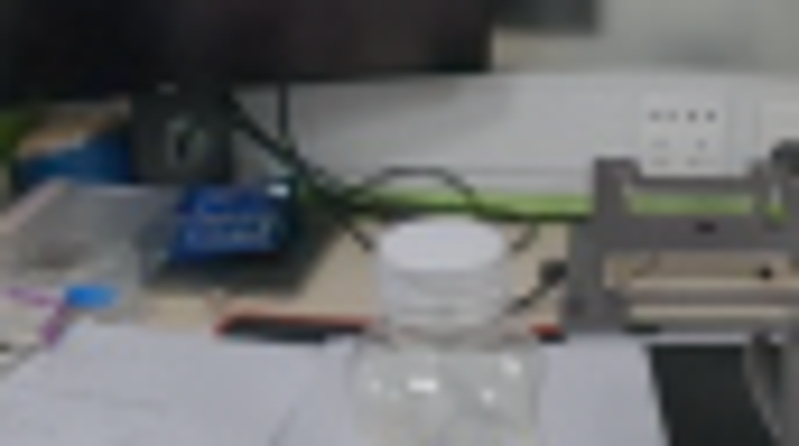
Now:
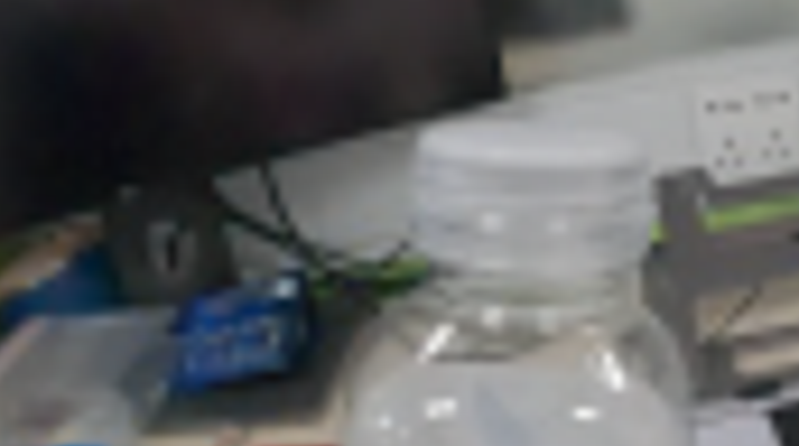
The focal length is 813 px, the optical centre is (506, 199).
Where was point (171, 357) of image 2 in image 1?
[174, 230]
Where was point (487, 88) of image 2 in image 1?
[474, 62]
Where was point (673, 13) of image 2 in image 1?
[638, 31]
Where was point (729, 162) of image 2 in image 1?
[657, 159]
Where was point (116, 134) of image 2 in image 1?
[167, 40]
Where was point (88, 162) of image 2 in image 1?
[139, 58]
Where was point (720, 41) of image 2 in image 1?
[669, 61]
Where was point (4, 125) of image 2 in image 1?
[73, 14]
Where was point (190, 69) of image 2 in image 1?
[240, 0]
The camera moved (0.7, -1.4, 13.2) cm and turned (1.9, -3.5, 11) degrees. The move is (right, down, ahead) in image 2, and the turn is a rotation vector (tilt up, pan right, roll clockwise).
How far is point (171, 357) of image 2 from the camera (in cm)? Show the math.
Same point in image 1: (174, 230)
Lens distortion: too large to triangulate
Estimated depth: about 53.4 cm
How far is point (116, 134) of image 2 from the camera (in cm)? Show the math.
Same point in image 1: (167, 40)
Lens distortion: too large to triangulate
Estimated depth: about 51.4 cm
